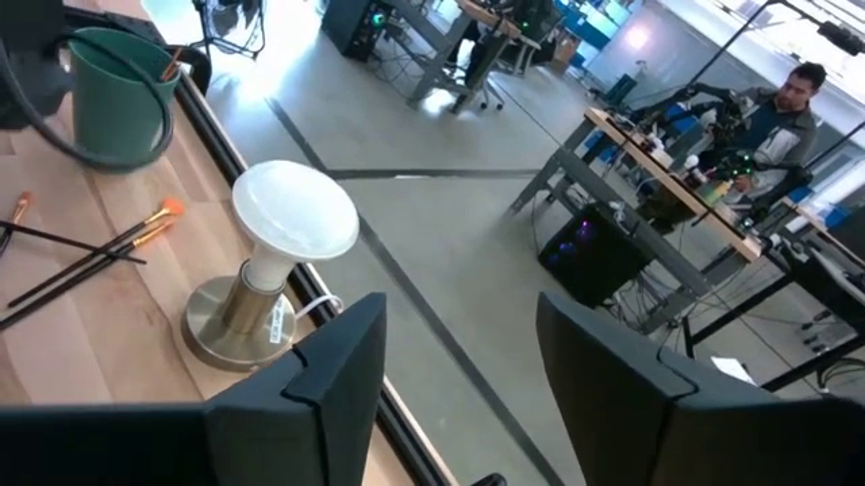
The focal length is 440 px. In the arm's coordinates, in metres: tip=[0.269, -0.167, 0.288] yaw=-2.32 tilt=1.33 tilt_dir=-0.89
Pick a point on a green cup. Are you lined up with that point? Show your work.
Green cup: pixel (115, 107)
Spot straight below the gripper: below the picture
Error right in the picture: about -0.234 m
Error up in the picture: about 0.315 m
Picture right, in the arm's axes = (cos(yaw), sin(yaw)) = (cos(-2.32), sin(-2.32)) = (-0.681, -0.732)
Picture up, in the arm's axes = (-sin(yaw), cos(yaw)) = (0.732, -0.681)
Move = error right * picture right + error up * picture up = -0.234 * (-0.681, -0.732) + 0.315 * (0.732, -0.681) = (0.390, -0.043) m
Target = tip + move = (0.269, -0.167) + (0.390, -0.043) = (0.659, -0.210) m
Distance to move = sqrt(0.390^2 + (-0.043)^2) = 0.392 m
Lined up (within 0.02 m)? 0.392 >= 0.02, so no
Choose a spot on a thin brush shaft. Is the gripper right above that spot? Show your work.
Thin brush shaft: pixel (137, 228)
Spot straight below the gripper: below the picture
Error right in the picture: about -0.181 m
Error up in the picture: about 0.269 m
Picture right, in the arm's axes = (cos(yaw), sin(yaw)) = (cos(-2.32), sin(-2.32)) = (-0.681, -0.732)
Picture up, in the arm's axes = (-sin(yaw), cos(yaw)) = (0.732, -0.681)
Move = error right * picture right + error up * picture up = -0.181 * (-0.681, -0.732) + 0.269 * (0.732, -0.681) = (0.320, -0.051) m
Target = tip + move = (0.269, -0.167) + (0.320, -0.051) = (0.589, -0.218) m
Distance to move = sqrt(0.320^2 + (-0.051)^2) = 0.324 m
Lined up (within 0.02 m)? 0.324 >= 0.02, so no
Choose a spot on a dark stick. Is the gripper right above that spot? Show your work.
Dark stick: pixel (31, 231)
Spot straight below the gripper: below the picture
Error right in the picture: about -0.239 m
Error up in the picture: about 0.219 m
Picture right, in the arm's axes = (cos(yaw), sin(yaw)) = (cos(-2.32), sin(-2.32)) = (-0.681, -0.732)
Picture up, in the arm's axes = (-sin(yaw), cos(yaw)) = (0.732, -0.681)
Move = error right * picture right + error up * picture up = -0.239 * (-0.681, -0.732) + 0.219 * (0.732, -0.681) = (0.323, 0.026) m
Target = tip + move = (0.269, -0.167) + (0.323, 0.026) = (0.592, -0.141) m
Distance to move = sqrt(0.323^2 + 0.026^2) = 0.324 m
Lined up (within 0.02 m)? 0.324 >= 0.02, so no
